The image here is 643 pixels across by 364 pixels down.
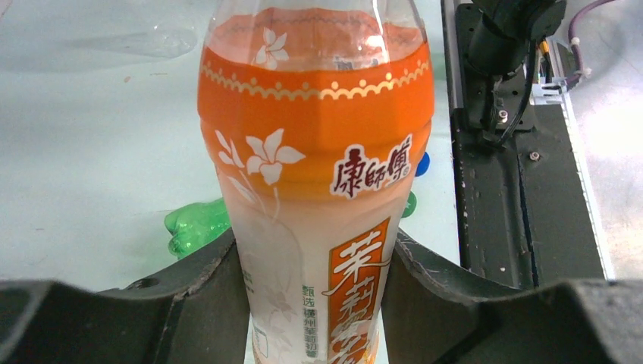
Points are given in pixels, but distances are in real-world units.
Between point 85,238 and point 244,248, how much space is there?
1.193 feet

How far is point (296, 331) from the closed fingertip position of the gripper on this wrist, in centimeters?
5.2

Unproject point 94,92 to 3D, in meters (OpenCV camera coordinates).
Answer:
(-0.320, -0.125, 0.451)

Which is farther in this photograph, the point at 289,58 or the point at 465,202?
the point at 465,202

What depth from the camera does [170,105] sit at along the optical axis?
1.406 feet

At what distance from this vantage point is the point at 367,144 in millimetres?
67

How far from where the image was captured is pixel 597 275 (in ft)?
0.971

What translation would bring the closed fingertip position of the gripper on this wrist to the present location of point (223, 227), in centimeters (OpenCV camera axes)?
(-9.0, 2.4, 15.1)

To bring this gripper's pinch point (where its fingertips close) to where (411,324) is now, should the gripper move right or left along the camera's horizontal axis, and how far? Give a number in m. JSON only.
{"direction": "right", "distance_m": 0.026}

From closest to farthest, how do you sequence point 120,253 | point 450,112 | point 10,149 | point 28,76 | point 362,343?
point 362,343 → point 120,253 → point 450,112 → point 10,149 → point 28,76

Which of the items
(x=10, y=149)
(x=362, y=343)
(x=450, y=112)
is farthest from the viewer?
(x=10, y=149)

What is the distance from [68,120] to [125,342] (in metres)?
0.506

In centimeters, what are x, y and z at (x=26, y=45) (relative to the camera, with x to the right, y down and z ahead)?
(-46.5, -21.5, 50.7)

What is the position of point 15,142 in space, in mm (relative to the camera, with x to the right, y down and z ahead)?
(-410, -54, 429)

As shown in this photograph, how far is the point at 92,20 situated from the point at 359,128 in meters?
0.639

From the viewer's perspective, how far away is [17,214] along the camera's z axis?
0.384m

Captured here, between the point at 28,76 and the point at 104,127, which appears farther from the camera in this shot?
the point at 28,76

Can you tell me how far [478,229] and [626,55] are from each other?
0.300 meters

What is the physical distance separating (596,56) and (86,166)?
25.38 inches

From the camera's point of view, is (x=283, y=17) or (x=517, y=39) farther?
(x=517, y=39)

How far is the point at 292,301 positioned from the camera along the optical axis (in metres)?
0.100

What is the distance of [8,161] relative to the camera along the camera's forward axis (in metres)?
0.417

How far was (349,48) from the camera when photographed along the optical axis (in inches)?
2.49

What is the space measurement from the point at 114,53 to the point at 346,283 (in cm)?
54.6

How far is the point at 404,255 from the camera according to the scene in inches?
3.83

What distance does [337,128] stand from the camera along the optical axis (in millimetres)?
64

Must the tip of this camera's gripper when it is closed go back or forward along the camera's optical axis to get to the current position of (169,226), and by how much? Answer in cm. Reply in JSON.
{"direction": "forward", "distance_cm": 14.8}
